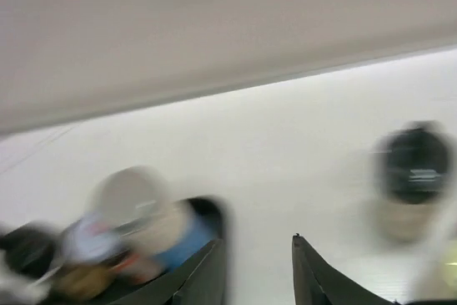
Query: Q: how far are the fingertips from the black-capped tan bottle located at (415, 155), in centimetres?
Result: 17.4 centimetres from the fingertips.
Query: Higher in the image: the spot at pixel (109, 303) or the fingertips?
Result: The fingertips are higher in the image.
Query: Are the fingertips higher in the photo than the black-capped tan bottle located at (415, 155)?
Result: No.
